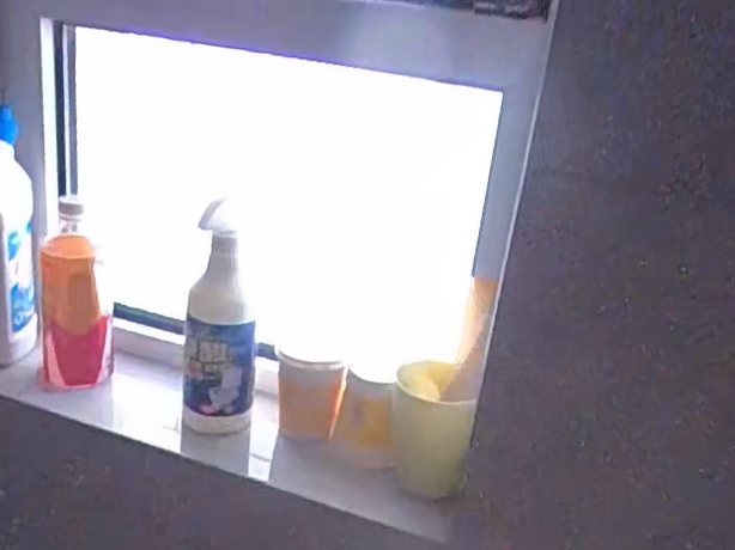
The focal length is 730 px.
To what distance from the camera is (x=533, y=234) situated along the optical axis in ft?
1.684

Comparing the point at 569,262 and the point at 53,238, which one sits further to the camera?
the point at 53,238

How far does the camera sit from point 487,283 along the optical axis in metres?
0.546

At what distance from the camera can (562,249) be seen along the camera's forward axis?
1.670 ft

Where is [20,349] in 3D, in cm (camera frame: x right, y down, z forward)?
(-32.1, 6.9, 68.0)

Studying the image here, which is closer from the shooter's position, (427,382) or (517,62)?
(517,62)

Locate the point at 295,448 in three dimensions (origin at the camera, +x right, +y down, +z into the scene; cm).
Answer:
(-5.9, 14.3, 60.2)

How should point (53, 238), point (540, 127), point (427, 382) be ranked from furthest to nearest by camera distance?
point (53, 238), point (427, 382), point (540, 127)

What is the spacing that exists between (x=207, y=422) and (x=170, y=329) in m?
0.122

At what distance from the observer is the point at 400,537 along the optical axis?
0.550 meters

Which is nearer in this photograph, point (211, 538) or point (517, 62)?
point (517, 62)

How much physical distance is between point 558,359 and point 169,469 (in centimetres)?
31.4

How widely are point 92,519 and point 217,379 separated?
0.149 m

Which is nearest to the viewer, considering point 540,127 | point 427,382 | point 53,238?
point 540,127

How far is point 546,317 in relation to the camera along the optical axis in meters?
0.523

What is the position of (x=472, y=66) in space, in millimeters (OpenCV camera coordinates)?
(70, -139, 487)

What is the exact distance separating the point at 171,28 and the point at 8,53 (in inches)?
5.50

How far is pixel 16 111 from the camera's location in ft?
1.994

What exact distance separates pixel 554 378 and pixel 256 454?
30.6 centimetres

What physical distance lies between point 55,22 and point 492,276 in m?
0.393

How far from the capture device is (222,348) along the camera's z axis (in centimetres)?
58.3

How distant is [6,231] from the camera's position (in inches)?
23.65

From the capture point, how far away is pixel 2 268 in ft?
2.057
